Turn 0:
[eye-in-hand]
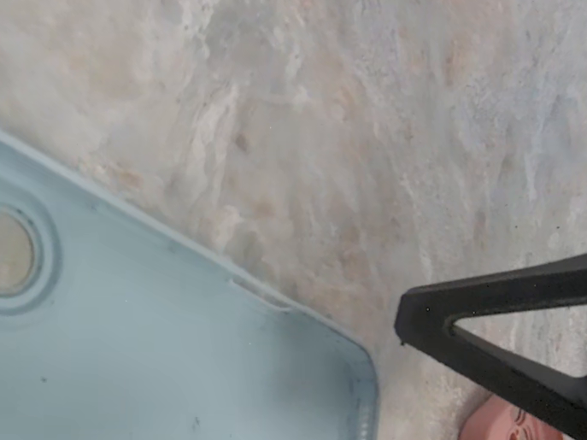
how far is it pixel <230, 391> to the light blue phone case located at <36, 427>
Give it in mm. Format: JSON {"value_mm": 52}
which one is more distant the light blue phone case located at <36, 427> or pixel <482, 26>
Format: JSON {"value": "pixel <482, 26>"}
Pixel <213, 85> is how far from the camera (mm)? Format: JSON {"value_mm": 154}
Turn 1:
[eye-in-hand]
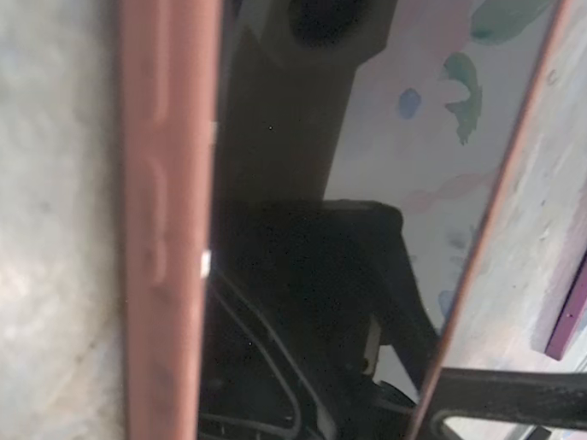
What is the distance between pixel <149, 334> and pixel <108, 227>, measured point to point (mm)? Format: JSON {"value_mm": 12}
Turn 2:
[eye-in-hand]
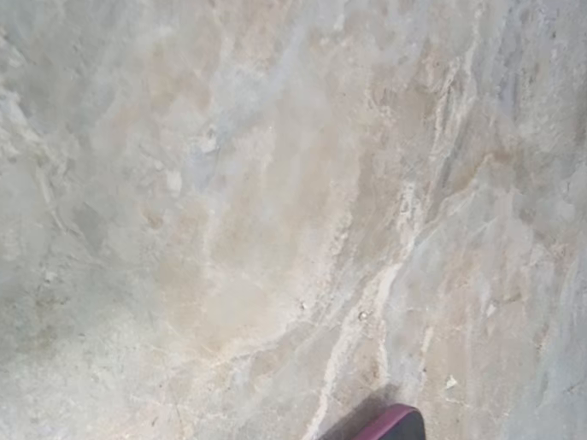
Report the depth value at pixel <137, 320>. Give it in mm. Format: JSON {"value_mm": 150}
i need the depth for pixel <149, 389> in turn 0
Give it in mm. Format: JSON {"value_mm": 119}
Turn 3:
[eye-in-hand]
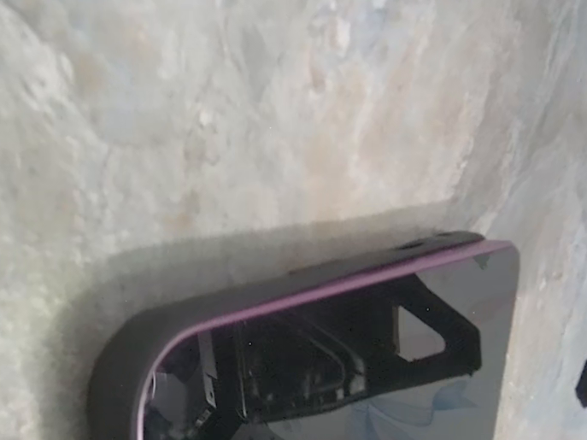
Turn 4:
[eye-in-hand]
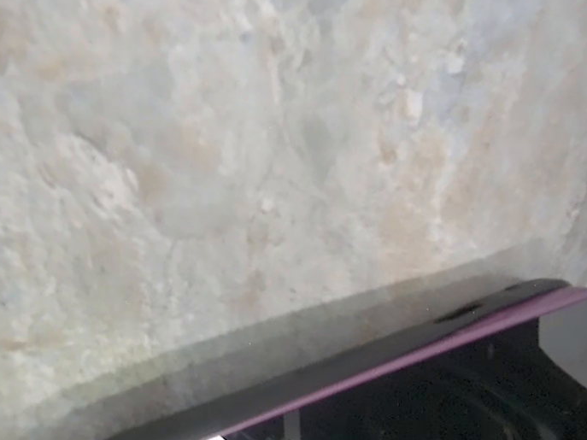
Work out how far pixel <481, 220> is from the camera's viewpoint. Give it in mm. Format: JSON {"value_mm": 156}
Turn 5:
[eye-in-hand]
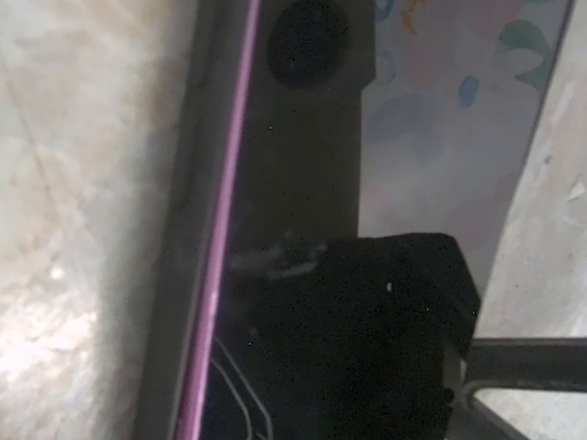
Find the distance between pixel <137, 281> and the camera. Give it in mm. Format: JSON {"value_mm": 80}
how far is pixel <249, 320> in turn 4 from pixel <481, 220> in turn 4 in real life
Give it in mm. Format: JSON {"value_mm": 74}
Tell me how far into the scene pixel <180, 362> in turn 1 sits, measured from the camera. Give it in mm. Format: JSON {"value_mm": 59}
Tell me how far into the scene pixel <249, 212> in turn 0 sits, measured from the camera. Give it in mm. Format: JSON {"value_mm": 156}
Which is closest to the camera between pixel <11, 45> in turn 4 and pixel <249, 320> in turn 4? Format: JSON {"value": "pixel <11, 45> in turn 4"}
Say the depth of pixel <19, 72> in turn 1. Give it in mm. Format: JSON {"value_mm": 43}
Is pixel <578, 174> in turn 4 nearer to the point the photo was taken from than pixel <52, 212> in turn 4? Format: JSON {"value": false}
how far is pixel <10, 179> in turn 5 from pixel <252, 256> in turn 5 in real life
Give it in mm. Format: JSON {"value_mm": 36}
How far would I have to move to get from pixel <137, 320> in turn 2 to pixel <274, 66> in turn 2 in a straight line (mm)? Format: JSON {"value_mm": 87}
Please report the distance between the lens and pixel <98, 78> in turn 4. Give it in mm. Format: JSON {"value_mm": 86}
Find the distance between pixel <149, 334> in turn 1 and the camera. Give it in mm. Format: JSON {"value_mm": 59}
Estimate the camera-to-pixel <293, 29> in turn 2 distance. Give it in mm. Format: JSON {"value_mm": 196}
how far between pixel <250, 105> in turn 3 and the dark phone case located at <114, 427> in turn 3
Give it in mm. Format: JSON {"value_mm": 61}
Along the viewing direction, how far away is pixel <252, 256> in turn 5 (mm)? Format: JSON {"value_mm": 87}
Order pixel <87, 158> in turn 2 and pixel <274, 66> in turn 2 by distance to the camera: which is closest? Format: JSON {"value": "pixel <87, 158> in turn 2"}
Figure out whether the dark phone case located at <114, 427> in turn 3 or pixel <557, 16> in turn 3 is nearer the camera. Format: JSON {"value": "dark phone case located at <114, 427> in turn 3"}
